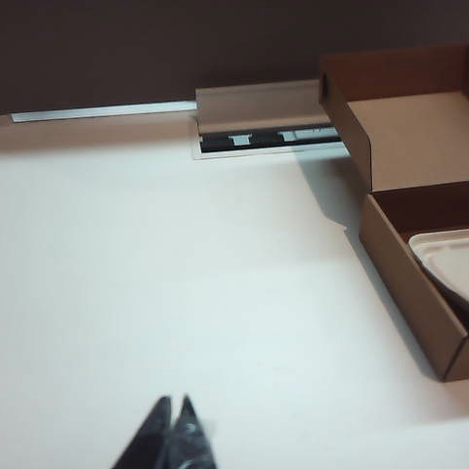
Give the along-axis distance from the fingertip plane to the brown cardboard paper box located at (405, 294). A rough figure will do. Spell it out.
twenty-seven centimetres
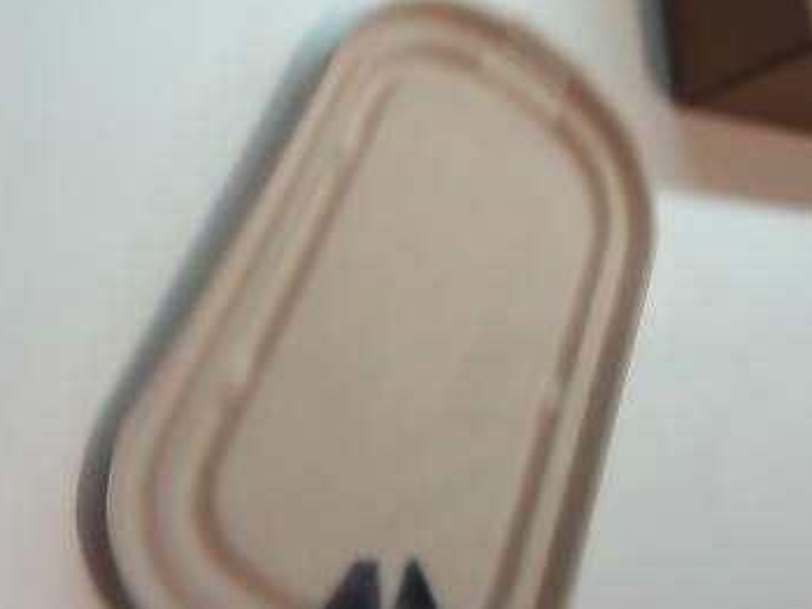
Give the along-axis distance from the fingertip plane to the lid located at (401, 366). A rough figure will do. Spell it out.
fifteen centimetres
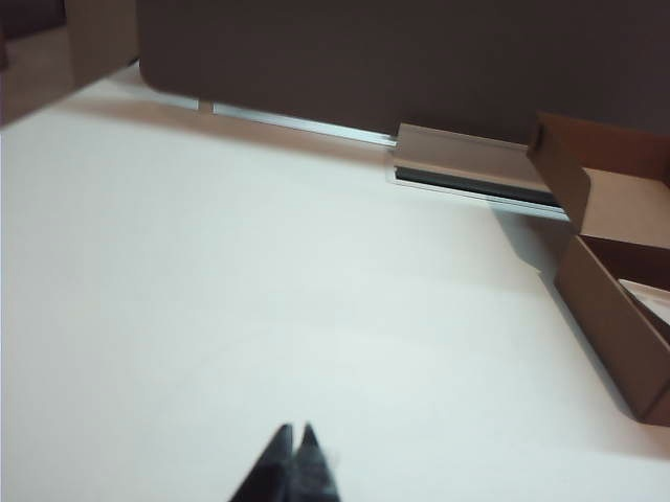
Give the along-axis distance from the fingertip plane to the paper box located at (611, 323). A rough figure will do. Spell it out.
twenty-eight centimetres
